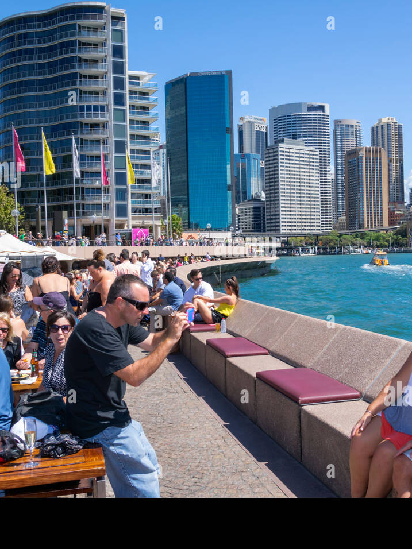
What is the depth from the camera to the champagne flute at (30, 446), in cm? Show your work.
Opposite edges: (31, 417), (30, 468)
Physical size across the line of sight ~ 31.6 cm
Size in pixels = sqrt((31 - 30)**2 + (468 - 417)**2) = 51 px
Focal length ~ 550 px
Depth = focal length * physical size / size in pixels = 550 * 31.6 / 51 = 340.8 cm
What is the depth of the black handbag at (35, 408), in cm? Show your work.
Opposite edges: (13, 411), (65, 411)
Physical size across the line of sight ~ 36.9 cm
Size in pixels = 65 - 13 = 52 px
Depth = focal length * physical size / size in pixels = 550 * 36.9 / 52 = 390.3 cm
